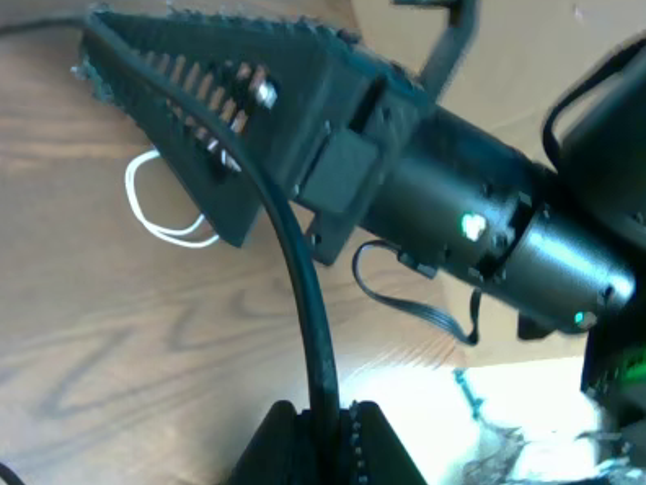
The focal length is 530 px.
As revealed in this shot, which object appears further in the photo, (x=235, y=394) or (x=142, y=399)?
(x=235, y=394)

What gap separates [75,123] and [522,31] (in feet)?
2.142

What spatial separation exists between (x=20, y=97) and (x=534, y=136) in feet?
2.317

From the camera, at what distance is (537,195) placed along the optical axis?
187 mm

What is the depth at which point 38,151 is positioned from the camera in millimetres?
522

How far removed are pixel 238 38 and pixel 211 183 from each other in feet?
0.141

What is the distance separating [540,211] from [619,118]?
0.038 m

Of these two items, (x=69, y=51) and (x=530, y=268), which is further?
(x=69, y=51)

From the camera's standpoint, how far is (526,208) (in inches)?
7.27

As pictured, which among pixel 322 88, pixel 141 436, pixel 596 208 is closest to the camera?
pixel 322 88

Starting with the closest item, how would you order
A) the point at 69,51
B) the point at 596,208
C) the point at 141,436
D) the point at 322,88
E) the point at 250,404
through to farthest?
1. the point at 322,88
2. the point at 596,208
3. the point at 141,436
4. the point at 69,51
5. the point at 250,404

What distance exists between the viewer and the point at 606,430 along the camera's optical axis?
193 millimetres

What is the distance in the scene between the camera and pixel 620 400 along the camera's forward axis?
0.599ft

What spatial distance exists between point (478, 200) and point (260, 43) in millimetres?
89

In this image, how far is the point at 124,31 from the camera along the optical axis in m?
0.164

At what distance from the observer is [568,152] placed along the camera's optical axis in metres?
0.177

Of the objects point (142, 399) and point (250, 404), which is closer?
point (142, 399)

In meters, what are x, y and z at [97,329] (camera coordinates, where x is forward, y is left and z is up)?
(0.524, 0.223, -0.086)

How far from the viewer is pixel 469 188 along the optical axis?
182 millimetres

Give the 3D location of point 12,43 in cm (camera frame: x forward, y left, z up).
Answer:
(52.7, 31.0, 19.9)

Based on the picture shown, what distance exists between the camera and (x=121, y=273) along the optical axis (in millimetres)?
556

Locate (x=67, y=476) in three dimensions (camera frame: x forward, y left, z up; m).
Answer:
(0.474, 0.230, -0.210)

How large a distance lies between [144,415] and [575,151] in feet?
1.625
